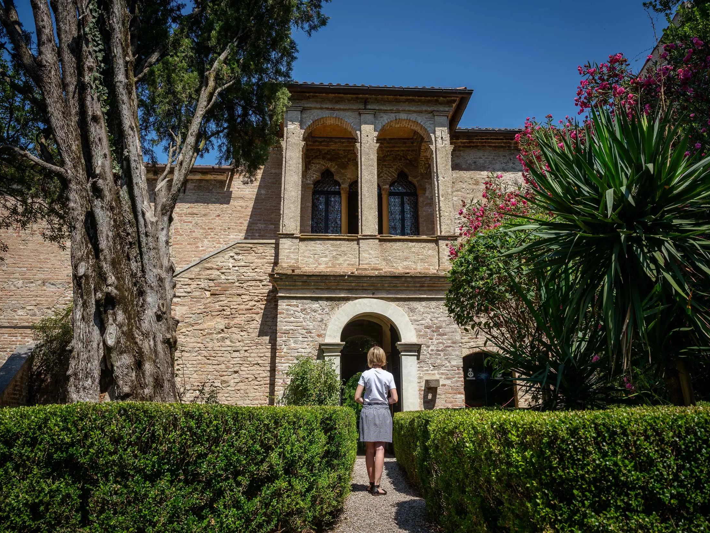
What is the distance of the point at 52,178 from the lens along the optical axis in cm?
1010

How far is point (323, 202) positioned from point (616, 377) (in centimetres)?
1205

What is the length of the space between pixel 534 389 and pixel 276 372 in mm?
7254

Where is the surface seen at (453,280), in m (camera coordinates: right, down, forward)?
(1.48, 0.21, 7.05)

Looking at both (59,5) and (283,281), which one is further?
(283,281)

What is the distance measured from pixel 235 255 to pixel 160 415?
10430mm

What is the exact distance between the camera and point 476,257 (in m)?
6.79

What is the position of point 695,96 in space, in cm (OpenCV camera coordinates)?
(395, -197, 539)

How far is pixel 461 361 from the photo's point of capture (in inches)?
472

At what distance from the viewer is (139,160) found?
7.15 metres

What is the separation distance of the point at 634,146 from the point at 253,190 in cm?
1400

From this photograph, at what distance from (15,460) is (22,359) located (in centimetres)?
1235

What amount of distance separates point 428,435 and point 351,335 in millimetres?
11307

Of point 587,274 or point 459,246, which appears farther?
point 459,246

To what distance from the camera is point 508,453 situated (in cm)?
263

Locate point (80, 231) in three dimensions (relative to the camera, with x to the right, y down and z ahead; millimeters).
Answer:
(-3503, -452, 6120)

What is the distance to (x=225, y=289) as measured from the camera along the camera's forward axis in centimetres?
1317

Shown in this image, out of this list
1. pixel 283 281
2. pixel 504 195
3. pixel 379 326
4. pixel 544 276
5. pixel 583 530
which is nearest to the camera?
pixel 583 530

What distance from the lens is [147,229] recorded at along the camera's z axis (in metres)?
6.87

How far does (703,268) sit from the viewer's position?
13.3 feet

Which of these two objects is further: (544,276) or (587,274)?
(544,276)

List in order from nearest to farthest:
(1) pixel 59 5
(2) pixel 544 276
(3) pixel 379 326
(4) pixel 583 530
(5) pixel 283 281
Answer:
(4) pixel 583 530 → (2) pixel 544 276 → (1) pixel 59 5 → (5) pixel 283 281 → (3) pixel 379 326

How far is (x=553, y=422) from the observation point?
2.44 m
